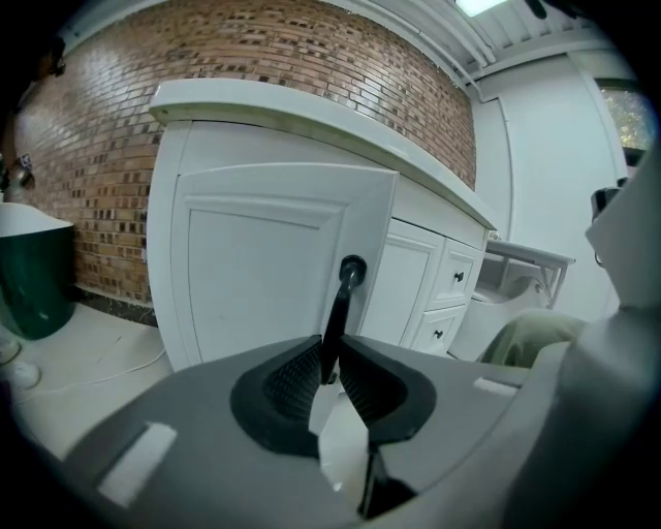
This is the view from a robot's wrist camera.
Say how far the surface at (x=402, y=268) is from the surface at (x=244, y=156).
A. 378 millimetres B. 688 millimetres C. 1251 millimetres
A
Camera-to-surface at (x=239, y=150) range?
A. 85 millimetres B. 184 millimetres
B
What distance is the surface at (x=427, y=135) from the camera at?
A. 453 millimetres B. 814 millimetres
B
Depth to the surface at (x=244, y=156), please.
A. 72 millimetres B. 117 millimetres C. 190 millimetres
C
